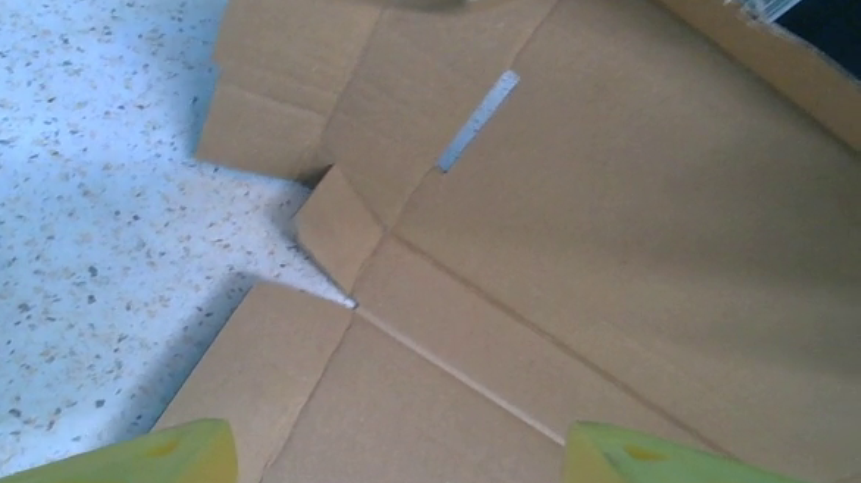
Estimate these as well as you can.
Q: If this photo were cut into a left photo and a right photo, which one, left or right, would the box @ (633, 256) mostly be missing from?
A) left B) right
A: A
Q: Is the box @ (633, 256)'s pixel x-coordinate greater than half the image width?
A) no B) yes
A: B
